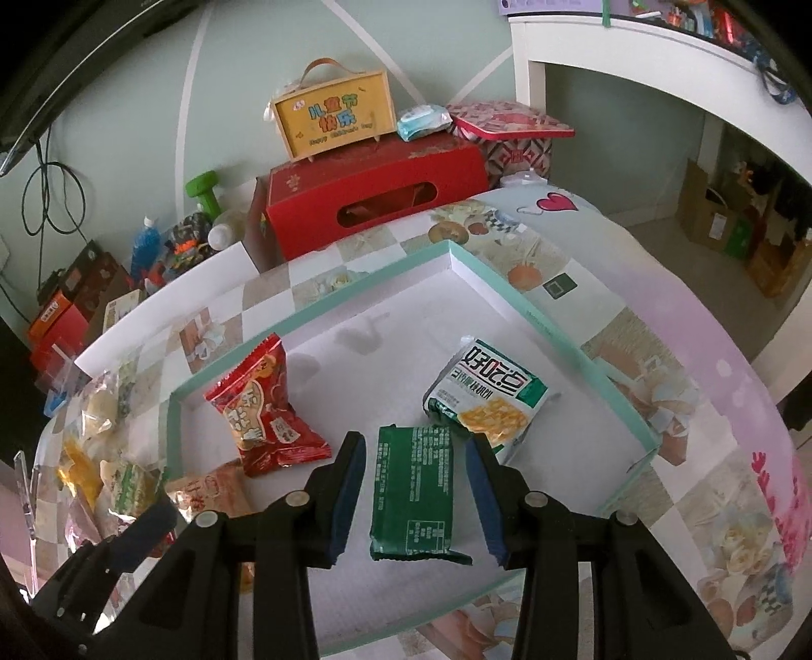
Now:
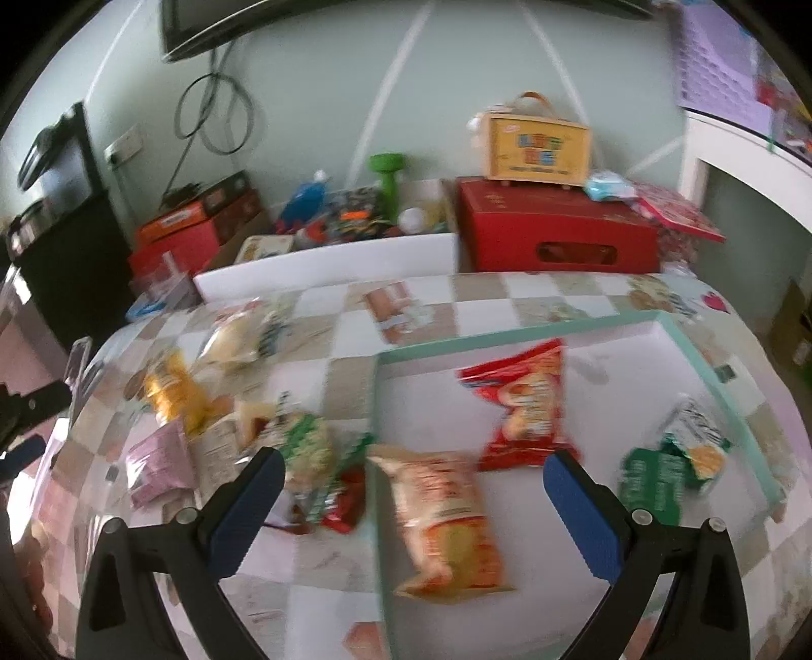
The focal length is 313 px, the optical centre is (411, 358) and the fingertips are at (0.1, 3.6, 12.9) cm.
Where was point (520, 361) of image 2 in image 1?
[248, 370]
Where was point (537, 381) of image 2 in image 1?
[246, 390]
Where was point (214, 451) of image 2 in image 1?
[106, 509]
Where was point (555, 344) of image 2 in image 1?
[272, 343]
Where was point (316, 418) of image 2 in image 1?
[133, 465]
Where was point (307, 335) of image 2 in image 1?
[146, 387]
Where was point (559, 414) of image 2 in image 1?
[271, 417]
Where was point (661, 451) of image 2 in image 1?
[426, 421]
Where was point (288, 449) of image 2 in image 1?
[123, 495]
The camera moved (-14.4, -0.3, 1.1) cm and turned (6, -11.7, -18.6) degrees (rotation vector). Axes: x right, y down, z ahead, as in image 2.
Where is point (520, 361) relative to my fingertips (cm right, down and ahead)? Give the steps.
Same point in image 1: (248, 370)
Lens distortion: too large to triangulate
Depth ≈ 19.5 cm
Right of the camera ≈ 7.1 cm
Down from the camera ≈ 0.2 cm
Offset = (right, down, depth) − fingertips = (7.1, 0.2, 19.5) − (0.1, 3.6, 12.9) = (7.0, -3.4, 6.6) cm
Between the fingers? no
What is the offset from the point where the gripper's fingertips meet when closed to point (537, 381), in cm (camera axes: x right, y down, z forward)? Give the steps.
Same point in image 1: (246, 390)
Lens distortion: too large to triangulate
Depth ≈ 17.8 cm
Right of the camera ≈ 7.6 cm
Down from the camera ≈ 1.4 cm
Offset = (right, down, depth) − fingertips = (7.6, 1.4, 17.8) − (0.1, 3.6, 12.9) = (7.5, -2.2, 4.9) cm
Between the fingers? no
